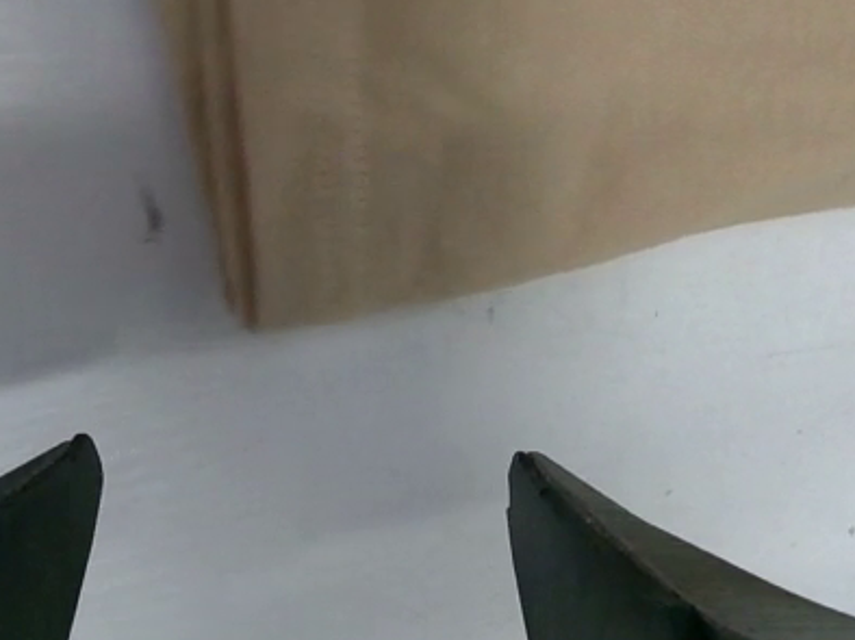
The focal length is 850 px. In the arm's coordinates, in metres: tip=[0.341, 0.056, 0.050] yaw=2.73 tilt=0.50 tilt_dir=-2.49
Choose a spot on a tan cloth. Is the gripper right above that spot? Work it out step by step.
Tan cloth: at (480, 61)
Going straight down, the gripper lands at: (260, 366)
Gap right in the picture ≈ 0.041 m
Gap up in the picture ≈ 0.063 m
Picture right, in the arm's axes = (cos(yaw), sin(yaw)) = (cos(2.73), sin(2.73)) = (-0.916, 0.400)
Picture up, in the arm's axes = (-sin(yaw), cos(yaw)) = (-0.400, -0.916)
Move = gap right × picture right + gap up × picture up = 0.041 × (-0.916, 0.400) + 0.063 × (-0.400, -0.916) = (-0.063, -0.041) m
Target = tip + move = (0.341, 0.056) + (-0.063, -0.041) = (0.278, 0.015) m
Length of the move = √((-0.063)² + (-0.041)²) = 0.075 m
Lined up (within 0.02 m)? 0.075 ≥ 0.02, so no
